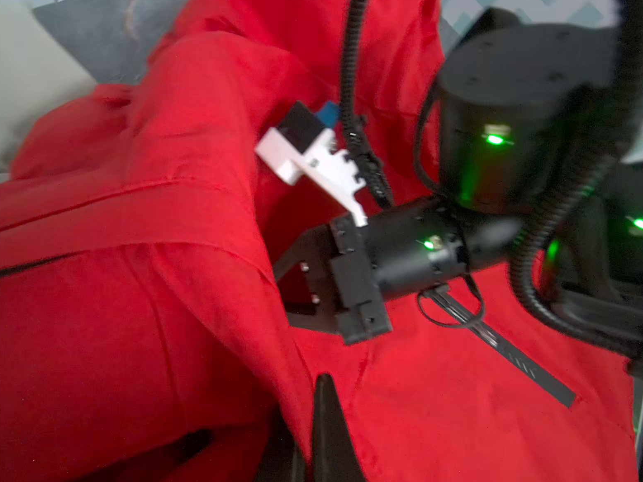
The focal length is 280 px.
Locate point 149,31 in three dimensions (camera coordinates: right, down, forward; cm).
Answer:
(-17.1, -19.5, 26.1)

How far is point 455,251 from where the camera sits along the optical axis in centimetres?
16.3

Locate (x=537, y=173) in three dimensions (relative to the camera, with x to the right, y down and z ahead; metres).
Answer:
(0.090, -0.027, 0.119)

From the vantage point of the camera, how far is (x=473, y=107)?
0.113m

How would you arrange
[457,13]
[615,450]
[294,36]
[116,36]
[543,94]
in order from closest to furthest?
[543,94]
[294,36]
[116,36]
[615,450]
[457,13]

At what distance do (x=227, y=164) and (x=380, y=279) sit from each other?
104 mm

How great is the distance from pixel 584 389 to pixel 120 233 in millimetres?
397

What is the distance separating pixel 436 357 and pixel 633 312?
5.47 inches

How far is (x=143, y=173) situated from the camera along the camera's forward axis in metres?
0.094

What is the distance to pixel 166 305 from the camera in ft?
0.297

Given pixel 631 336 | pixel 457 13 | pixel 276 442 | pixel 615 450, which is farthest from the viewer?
pixel 457 13

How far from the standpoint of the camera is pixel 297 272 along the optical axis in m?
0.187

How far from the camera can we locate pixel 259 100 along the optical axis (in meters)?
0.192

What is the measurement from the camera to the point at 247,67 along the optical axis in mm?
180

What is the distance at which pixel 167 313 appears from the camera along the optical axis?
9.0cm

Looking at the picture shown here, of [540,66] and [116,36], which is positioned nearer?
[540,66]

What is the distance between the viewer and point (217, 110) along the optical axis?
0.129 metres

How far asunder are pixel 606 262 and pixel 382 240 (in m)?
0.097

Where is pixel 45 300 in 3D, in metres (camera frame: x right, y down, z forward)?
(-0.085, 0.017, 0.081)

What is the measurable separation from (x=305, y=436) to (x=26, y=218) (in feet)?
0.365

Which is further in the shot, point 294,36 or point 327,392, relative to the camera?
point 294,36

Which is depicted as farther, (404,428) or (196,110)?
(404,428)

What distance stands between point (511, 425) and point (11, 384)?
0.320 metres
